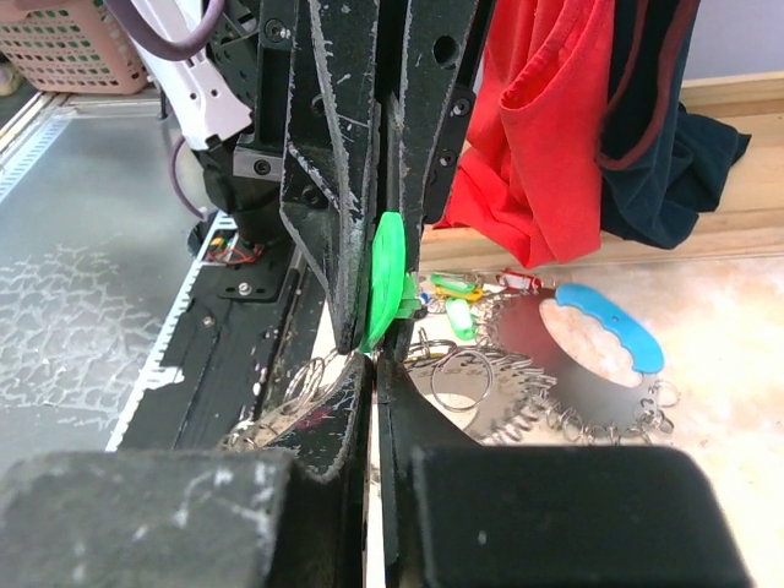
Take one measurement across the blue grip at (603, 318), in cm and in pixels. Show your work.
True size ≈ 11.5 cm
Edge pixels: (564, 284), (662, 368)
Size in the image = sqrt((662 - 564)^2 + (368 - 284)^2) = 129 px
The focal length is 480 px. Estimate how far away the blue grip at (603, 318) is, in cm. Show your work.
Distance = focal length * true size / size in the image = 480 * 11.5 / 129 = 42.8 cm
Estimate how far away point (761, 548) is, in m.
0.33
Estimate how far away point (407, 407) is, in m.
0.10
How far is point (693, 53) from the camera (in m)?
0.60
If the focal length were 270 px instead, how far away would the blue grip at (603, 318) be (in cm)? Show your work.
Distance = focal length * true size / size in the image = 270 * 11.5 / 129 = 24.1 cm
